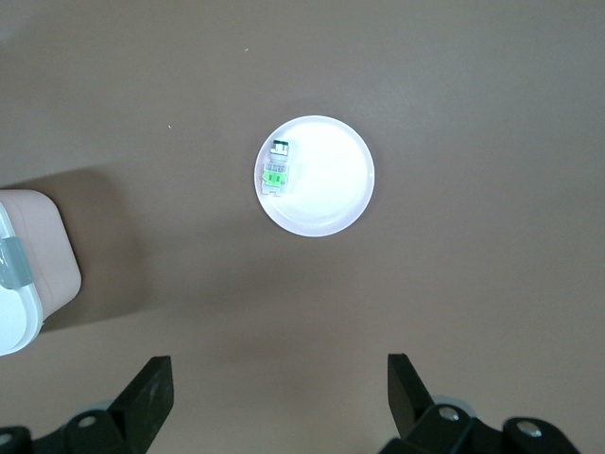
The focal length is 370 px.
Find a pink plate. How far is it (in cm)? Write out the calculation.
Pixel: (331, 190)
Edge pixels: (314, 115), (314, 236)
Size in pixels = 236 - 115 = 121 px
Physical size: about 18.7 cm
Distance = focal length * physical size / size in pixels = 370 * 18.7 / 121 = 57.2 cm
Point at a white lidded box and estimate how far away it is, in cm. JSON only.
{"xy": [24, 275], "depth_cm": 46.6}
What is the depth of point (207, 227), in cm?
60.1
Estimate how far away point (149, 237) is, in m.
0.607
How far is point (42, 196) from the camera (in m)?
0.573
